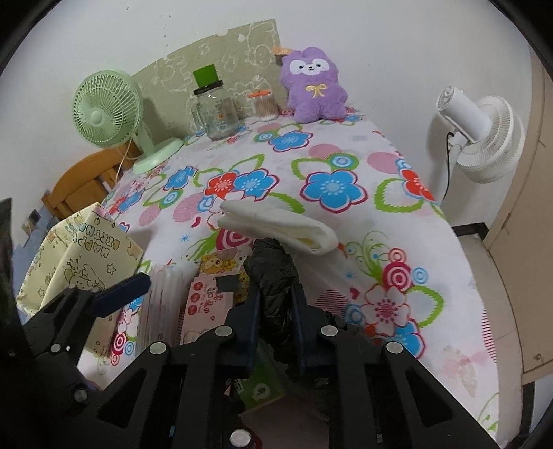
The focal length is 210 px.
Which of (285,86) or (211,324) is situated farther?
(285,86)

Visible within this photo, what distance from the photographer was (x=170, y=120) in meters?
0.54

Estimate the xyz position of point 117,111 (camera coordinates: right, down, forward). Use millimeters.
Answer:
(-348, -277, 311)

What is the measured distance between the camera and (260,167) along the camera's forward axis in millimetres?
318

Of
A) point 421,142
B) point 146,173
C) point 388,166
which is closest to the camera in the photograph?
point 388,166

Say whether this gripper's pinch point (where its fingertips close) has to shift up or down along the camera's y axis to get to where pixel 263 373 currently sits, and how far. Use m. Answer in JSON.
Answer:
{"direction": "down", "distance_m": 0.045}

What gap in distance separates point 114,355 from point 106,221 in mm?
153

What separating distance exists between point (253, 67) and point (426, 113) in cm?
53.8

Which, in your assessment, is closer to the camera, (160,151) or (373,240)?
(373,240)

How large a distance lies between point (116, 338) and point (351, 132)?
0.48 m

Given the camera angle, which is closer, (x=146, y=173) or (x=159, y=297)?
(x=159, y=297)

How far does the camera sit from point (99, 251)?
0.572 ft

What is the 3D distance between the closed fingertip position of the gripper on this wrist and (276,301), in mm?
17

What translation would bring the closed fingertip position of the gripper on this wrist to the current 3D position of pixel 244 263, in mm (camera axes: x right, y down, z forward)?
(-20, -20, 1)

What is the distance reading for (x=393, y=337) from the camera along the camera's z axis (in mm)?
126

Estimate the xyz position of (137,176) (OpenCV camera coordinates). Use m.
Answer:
(-0.373, -0.165, 0.476)

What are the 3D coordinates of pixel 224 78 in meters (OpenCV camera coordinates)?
(-0.138, -0.434, 0.454)

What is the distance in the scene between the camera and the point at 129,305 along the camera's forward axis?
19.7 centimetres

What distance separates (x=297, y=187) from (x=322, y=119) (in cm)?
26.0

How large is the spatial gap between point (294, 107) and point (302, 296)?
0.44 m

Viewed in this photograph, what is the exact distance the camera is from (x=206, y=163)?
0.38 metres

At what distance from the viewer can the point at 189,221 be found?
26.9cm

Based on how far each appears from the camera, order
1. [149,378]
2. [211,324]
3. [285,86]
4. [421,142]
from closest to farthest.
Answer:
[149,378]
[211,324]
[285,86]
[421,142]

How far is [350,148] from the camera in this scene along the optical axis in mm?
304

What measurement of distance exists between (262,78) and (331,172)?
0.40 meters

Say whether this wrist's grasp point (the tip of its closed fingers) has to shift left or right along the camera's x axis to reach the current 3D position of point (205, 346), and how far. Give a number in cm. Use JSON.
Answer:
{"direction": "left", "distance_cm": 2.6}

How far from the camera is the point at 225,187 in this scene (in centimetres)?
30.2
